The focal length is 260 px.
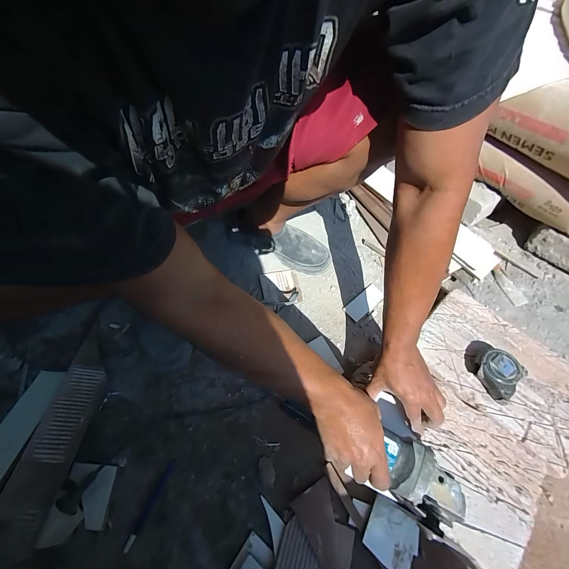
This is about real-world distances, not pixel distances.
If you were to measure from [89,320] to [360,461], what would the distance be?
595 millimetres

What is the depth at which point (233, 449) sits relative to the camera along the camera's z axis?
495mm

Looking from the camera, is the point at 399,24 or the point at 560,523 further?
the point at 560,523

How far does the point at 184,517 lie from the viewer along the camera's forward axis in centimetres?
44.0

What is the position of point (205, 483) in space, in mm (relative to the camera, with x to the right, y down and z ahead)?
(-142, 356, 467)

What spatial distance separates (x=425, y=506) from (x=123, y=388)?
0.555 metres

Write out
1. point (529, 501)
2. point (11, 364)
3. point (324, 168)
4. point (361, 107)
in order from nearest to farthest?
point (361, 107)
point (324, 168)
point (529, 501)
point (11, 364)

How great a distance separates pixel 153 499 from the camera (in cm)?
45.4

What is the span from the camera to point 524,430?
1.479 feet

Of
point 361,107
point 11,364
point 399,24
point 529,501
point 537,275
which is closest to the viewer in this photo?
point 399,24

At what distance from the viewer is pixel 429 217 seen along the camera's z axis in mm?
307

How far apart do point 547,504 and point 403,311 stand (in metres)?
0.447

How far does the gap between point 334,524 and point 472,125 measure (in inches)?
22.62

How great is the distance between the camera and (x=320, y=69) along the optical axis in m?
0.236

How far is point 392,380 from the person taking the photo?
41.6 cm

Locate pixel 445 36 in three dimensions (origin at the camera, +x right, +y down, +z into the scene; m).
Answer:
(0.115, -0.176, 0.192)

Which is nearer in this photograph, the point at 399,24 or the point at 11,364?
the point at 399,24

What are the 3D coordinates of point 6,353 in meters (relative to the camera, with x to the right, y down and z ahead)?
(-0.578, 0.143, 0.543)

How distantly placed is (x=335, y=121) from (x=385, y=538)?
0.612m

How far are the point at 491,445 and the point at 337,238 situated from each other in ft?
1.748

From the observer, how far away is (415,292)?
355mm

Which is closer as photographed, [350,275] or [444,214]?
[444,214]

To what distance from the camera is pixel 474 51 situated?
196 mm
